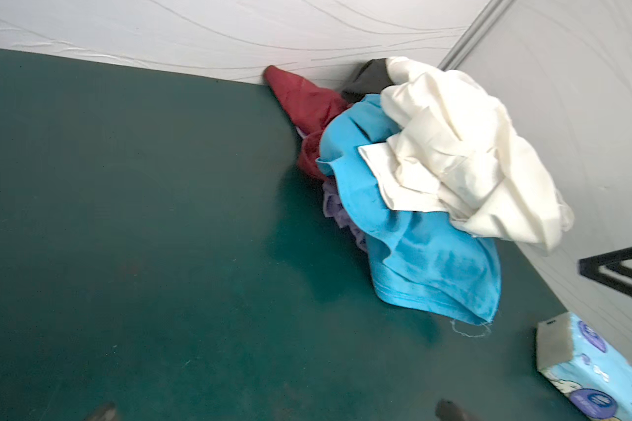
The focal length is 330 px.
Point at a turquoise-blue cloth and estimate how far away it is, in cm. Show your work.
Position in the image: (436, 267)
Edge pixels: (325, 129), (480, 324)
Span in pixels = √((480 − 325)² + (324 − 129)²) = 249 px
True span ≈ 31.3 cm
Depth = focal length × true span ÷ span in pixels = 330 × 31.3 ÷ 249 = 41.5 cm
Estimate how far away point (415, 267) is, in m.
0.40
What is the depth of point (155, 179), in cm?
37.6
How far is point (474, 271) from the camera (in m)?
0.41
